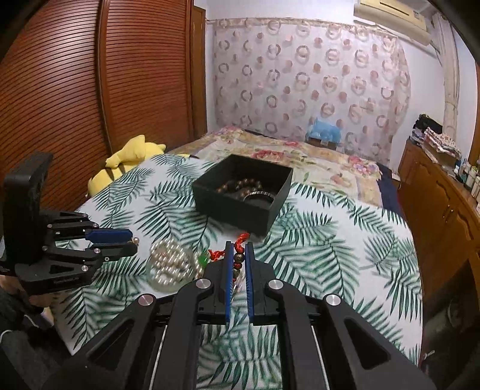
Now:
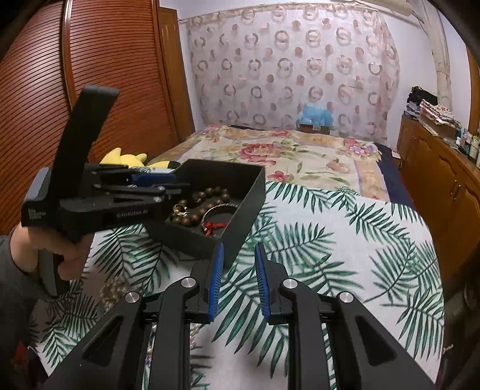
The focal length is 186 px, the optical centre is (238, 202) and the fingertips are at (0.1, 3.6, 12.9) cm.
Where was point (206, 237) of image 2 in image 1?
[258, 207]
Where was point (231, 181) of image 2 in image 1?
[264, 176]
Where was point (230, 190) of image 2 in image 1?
[263, 182]
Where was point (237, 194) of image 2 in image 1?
[271, 186]
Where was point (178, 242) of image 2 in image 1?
[228, 213]
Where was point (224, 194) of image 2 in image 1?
[258, 185]
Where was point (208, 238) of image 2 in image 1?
[260, 208]
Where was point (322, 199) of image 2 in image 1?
[330, 199]
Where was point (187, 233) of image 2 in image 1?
[243, 204]
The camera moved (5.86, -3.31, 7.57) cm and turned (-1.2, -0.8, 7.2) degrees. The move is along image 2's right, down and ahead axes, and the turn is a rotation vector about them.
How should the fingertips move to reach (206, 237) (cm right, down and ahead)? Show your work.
Same point in image 1: (258, 207)
Lens distortion: small
With the camera's turn undone = (258, 207) rotated by (1.2, 0.8, -7.2) degrees = (261, 200)
Disparity in x = 261 − 206 = 55 px
Pixels from centre = 261 − 238 = 23 px
Depth = (focal length × move right − pixels from centre × move ahead) ÷ disparity = (186 × 5.86 − 23 × 7.57) ÷ 55 = (1089.96 − 174.11) ÷ 55 = 915.85 ÷ 55 = 16.7 cm
Right of the camera = (x − centre x) × depth ÷ focal length = (206 − 238) × 16.7 ÷ 186 = -2.9 cm
Down from the camera = (y − centre y) × depth ÷ focal length = (237 − 202) × 16.7 ÷ 186 = 3.1 cm
Offset = (right, down, depth) − fingertips = (-2.9, 3.1, 16.7) − (0.1, 3.6, 12.9) = (-3.0, -0.5, 3.8) cm
Between the fingers? no
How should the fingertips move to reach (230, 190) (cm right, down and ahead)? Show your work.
Same point in image 1: (263, 182)
Lens distortion: small
With the camera's turn undone = (263, 182) rotated by (1.2, 0.8, -7.2) degrees = (263, 175)
Disparity in x = 263 − 230 = 33 px
Pixels from centre = 263 − 238 = 25 px
Depth = (focal length × move right − pixels from centre × move ahead) ÷ disparity = (186 × 5.86 − 25 × 7.57) ÷ 33 = (1089.96 − 189.25) ÷ 33 = 900.71 ÷ 33 = 27.3 cm
Right of the camera = (x − centre x) × depth ÷ focal length = (230 − 238) × 27.3 ÷ 186 = -1.2 cm
Down from the camera = (y − centre y) × depth ÷ focal length = (190 − 202) × 27.3 ÷ 186 = -1.8 cm
Offset = (right, down, depth) − fingertips = (-1.2, -1.8, 27.3) − (0.1, 3.6, 12.9) = (-1.3, -5.4, 14.4) cm
Between the fingers? no
